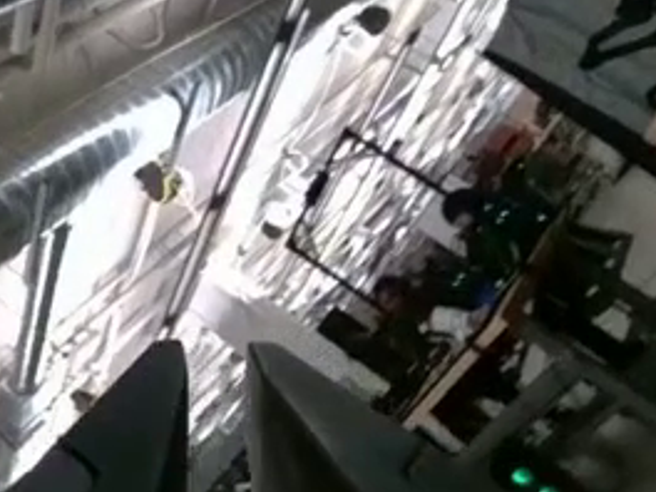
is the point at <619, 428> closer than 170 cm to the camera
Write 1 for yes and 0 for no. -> 0
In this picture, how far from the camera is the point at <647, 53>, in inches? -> The point at <647, 53> sits about 128.4 in away.
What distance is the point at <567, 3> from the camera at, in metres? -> Roughly 3.483 m.
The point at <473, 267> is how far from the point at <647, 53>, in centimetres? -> roughly 113.2 cm
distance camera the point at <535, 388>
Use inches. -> Roughly 145.1 in from the viewpoint.
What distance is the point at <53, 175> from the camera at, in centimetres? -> Roughly 353.9 cm from the viewpoint.
